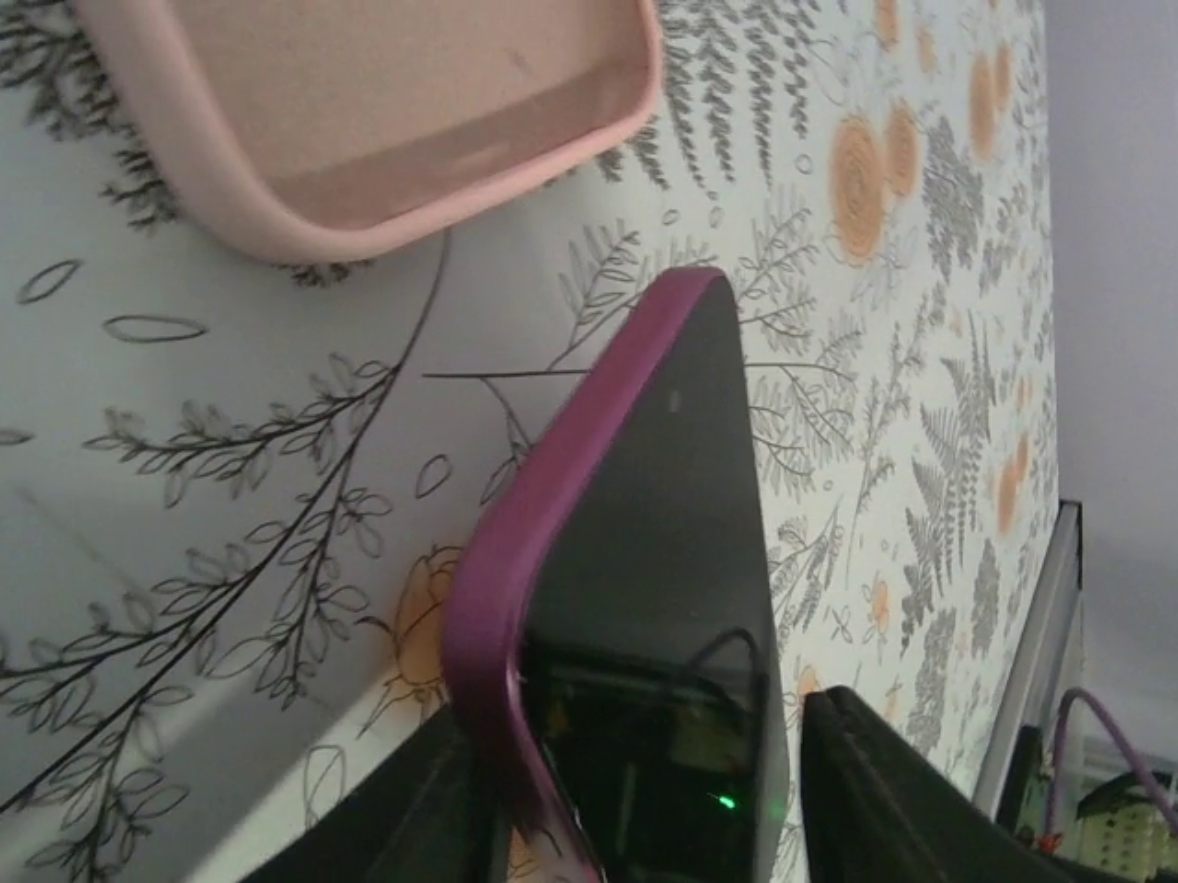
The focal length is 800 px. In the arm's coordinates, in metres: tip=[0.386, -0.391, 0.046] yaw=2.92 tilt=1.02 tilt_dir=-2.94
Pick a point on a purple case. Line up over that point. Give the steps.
Purple case: at (497, 561)
Spot straight below the gripper: (464, 670)
Error right in the image ≈ -0.024 m (measured parallel to the ground, though from here the point appears right of the landing spot)
Error up in the image ≈ 0.024 m
Image right, in the arm's axes = (cos(yaw), sin(yaw)) = (cos(2.92), sin(2.92)) = (-0.976, 0.220)
Image up, in the arm's axes = (-sin(yaw), cos(yaw)) = (-0.220, -0.976)
Move = error right × image right + error up × image up = -0.024 × (-0.976, 0.220) + 0.024 × (-0.220, -0.976) = (0.018, -0.029) m
Goal = tip + move = (0.386, -0.391) + (0.018, -0.029) = (0.404, -0.420) m
Distance to move = √(0.018² + (-0.029)²) = 0.034 m
Already lined up (within 0.02 m)? 0.034 ≥ 0.02, so no
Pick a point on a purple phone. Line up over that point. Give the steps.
Purple phone: at (606, 626)
Spot straight below the gripper: (464, 670)
Error right in the image ≈ -0.009 m (measured parallel to the ground, though from here the point appears right of the landing spot)
Error up in the image ≈ 0.014 m
Image right, in the arm's axes = (cos(yaw), sin(yaw)) = (cos(2.92), sin(2.92)) = (-0.976, 0.220)
Image up, in the arm's axes = (-sin(yaw), cos(yaw)) = (-0.220, -0.976)
Move = error right × image right + error up × image up = -0.009 × (-0.976, 0.220) + 0.014 × (-0.220, -0.976) = (0.006, -0.016) m
Goal = tip + move = (0.386, -0.391) + (0.006, -0.016) = (0.392, -0.407) m
Distance to move = √(0.006² + (-0.016)²) = 0.017 m
Already lined up (within 0.02 m)? 0.017 < 0.02, so yes
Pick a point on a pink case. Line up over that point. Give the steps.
Pink case: at (346, 120)
Spot straight below the gripper: (464, 670)
Error right in the image ≈ -0.019 m
Error up in the image ≈ 0.072 m
Image right, in the arm's axes = (cos(yaw), sin(yaw)) = (cos(2.92), sin(2.92)) = (-0.976, 0.220)
Image up, in the arm's axes = (-sin(yaw), cos(yaw)) = (-0.220, -0.976)
Move = error right × image right + error up × image up = -0.019 × (-0.976, 0.220) + 0.072 × (-0.220, -0.976) = (0.003, -0.074) m
Goal = tip + move = (0.386, -0.391) + (0.003, -0.074) = (0.389, -0.465) m
Distance to move = √(0.003² + (-0.074)²) = 0.074 m
Already lined up (within 0.02 m)? 0.074 ≥ 0.02, so no
